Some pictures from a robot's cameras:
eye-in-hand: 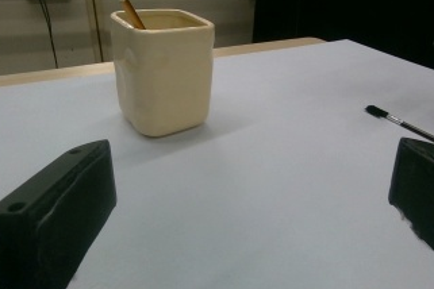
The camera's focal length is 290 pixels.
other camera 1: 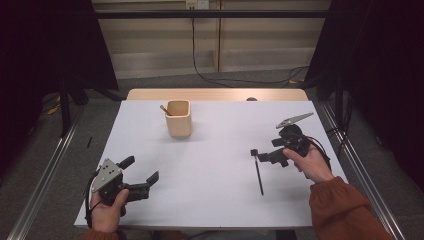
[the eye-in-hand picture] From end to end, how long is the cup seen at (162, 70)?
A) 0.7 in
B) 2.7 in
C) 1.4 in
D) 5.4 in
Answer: D) 5.4 in
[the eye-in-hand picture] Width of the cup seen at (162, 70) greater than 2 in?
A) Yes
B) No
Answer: A) Yes
